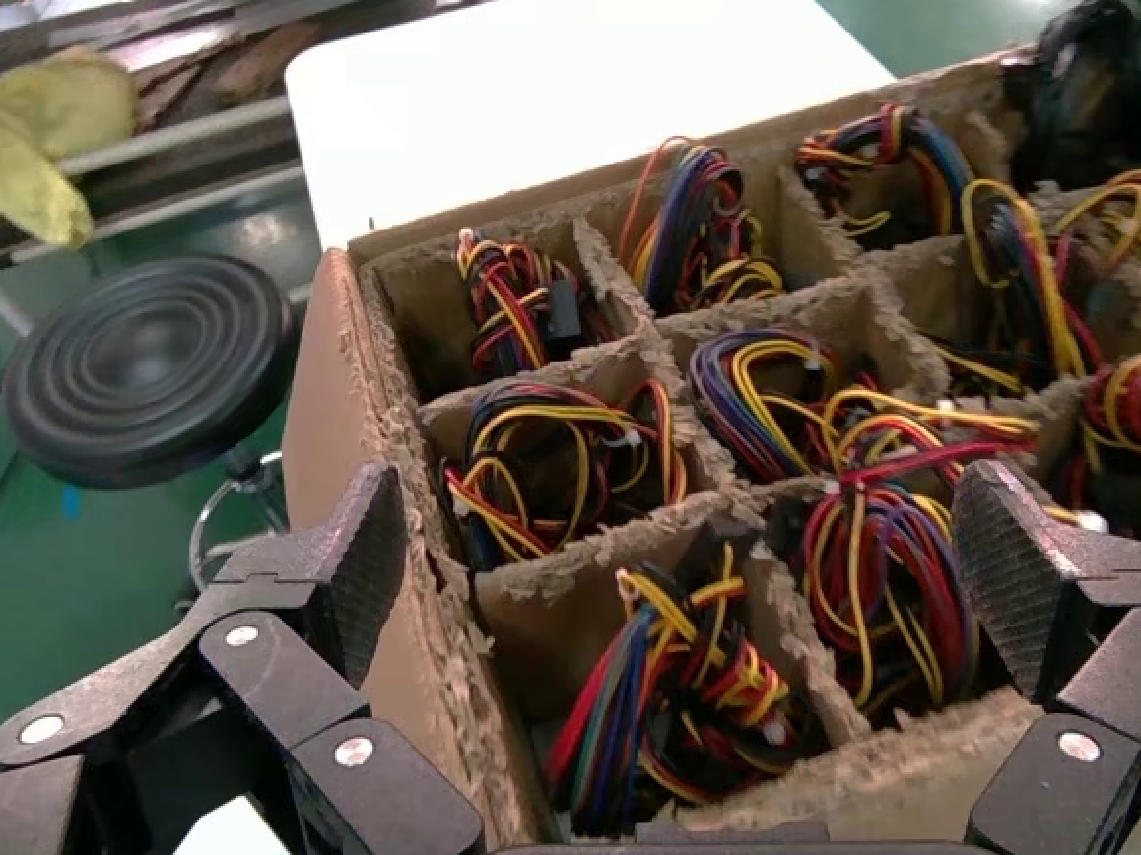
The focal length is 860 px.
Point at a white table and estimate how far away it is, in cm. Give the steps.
Location: (564, 77)
Endpoints: (300, 154), (816, 2)
Size in the image = sqrt((816 - 300)**2 + (154 - 2)**2) = 538 px
Real size ~ 58.1 cm
Distance = focal length * real size / size in the image = 860 * 58.1 / 538 = 92.9 cm
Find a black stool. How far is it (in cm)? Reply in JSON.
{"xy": [148, 365], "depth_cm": 97.6}
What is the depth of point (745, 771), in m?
0.253
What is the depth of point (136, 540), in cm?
156.0
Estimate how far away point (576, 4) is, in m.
1.021
